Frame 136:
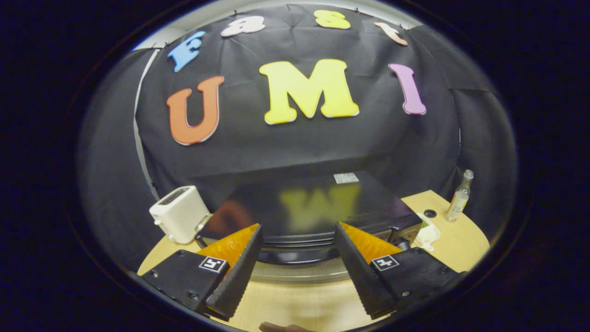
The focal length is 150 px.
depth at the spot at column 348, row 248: 96 mm
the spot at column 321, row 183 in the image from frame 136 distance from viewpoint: 299 mm
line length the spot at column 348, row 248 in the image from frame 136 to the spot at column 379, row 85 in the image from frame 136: 646 mm
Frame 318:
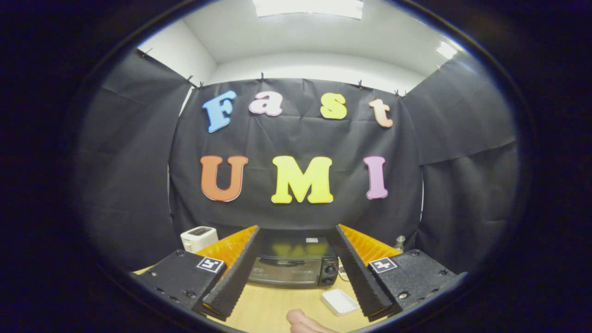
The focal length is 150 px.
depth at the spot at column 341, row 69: 1177 mm
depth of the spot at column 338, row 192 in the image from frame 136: 255 mm
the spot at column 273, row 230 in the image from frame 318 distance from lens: 739 mm
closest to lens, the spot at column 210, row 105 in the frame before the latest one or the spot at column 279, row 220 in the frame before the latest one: the spot at column 279, row 220 in the frame before the latest one
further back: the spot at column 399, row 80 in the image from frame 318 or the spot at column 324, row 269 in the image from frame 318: the spot at column 399, row 80 in the image from frame 318
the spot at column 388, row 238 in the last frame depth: 772 mm
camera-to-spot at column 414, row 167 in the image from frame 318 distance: 877 mm
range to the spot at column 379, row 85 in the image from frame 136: 442 mm
